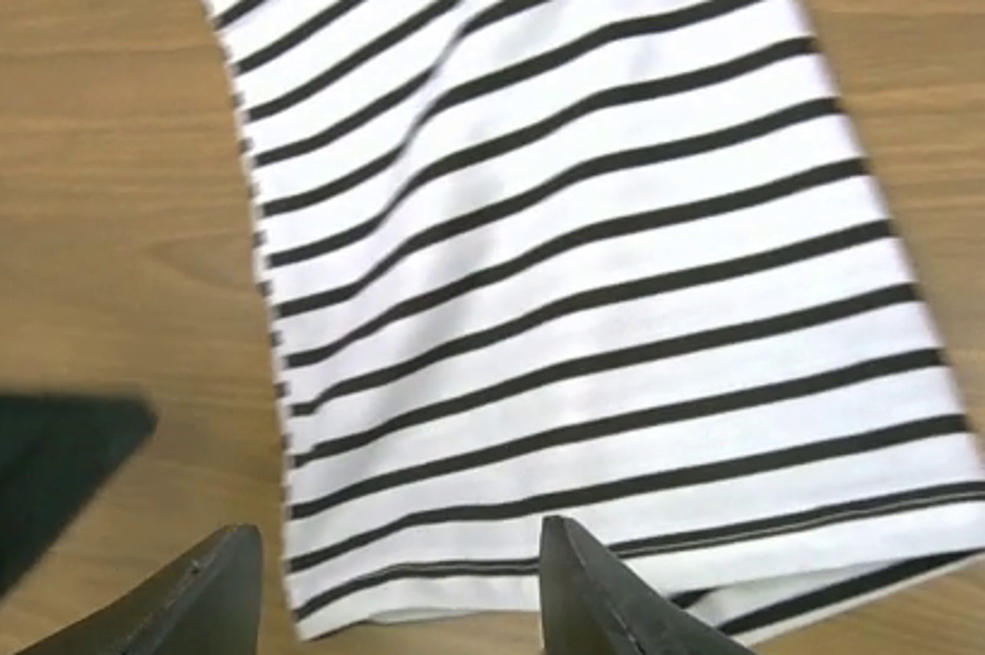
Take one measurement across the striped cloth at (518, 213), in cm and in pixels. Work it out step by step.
Physical span: about 19.3 cm
Endpoints: (264, 288), (846, 118)
Span in the image = sqrt((846 - 264)^2 + (288 - 118)^2) = 606 px
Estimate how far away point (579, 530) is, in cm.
13.9
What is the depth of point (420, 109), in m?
0.306
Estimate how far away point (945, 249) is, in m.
0.256
